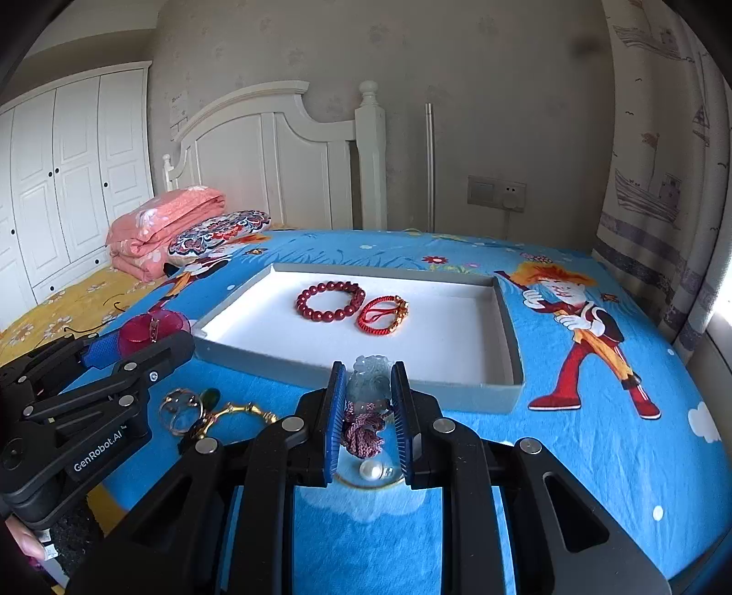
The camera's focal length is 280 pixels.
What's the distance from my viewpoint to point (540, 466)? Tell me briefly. Somewhere near 0.051m.
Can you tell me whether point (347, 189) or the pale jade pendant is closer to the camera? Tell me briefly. the pale jade pendant
